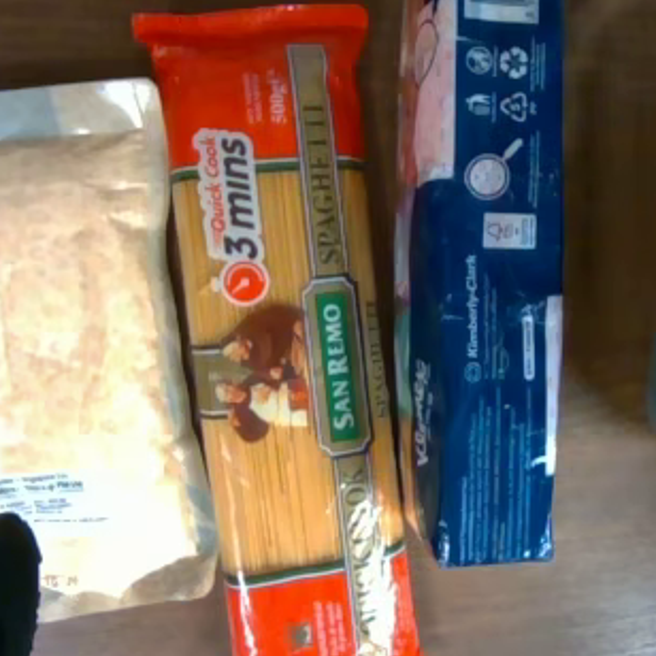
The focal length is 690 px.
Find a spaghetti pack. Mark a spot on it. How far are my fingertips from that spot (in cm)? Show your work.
Where the fingertips would meet: pixel (414, 552), depth ≈ 9.5 cm
Spaghetti pack: pixel (252, 64), depth ≈ 29.6 cm
Ahead = object depth − fingertip depth = 29.6 − 9.5 = 20.1 cm
Right of the fingertips ≈ -7.1 cm
Down from the fingertips ≈ -13.8 cm
Straight-line distance = √(ahead² + right² + down²) = √(20.1² + (-7.1)² + (-13.8)²) = 25.4 cm
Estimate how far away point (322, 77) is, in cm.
30.4
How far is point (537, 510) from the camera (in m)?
0.282
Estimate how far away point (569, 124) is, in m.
0.357
